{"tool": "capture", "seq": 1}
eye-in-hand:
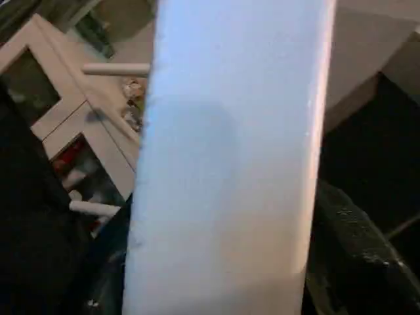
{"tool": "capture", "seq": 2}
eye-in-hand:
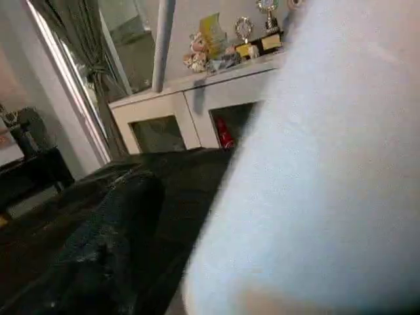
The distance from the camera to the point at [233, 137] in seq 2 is 0.664 metres.
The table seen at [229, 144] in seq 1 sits 0.064 metres from the camera.
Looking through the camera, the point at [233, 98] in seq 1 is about 0.064 metres away.
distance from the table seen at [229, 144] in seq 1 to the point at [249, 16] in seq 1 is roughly 0.034 metres
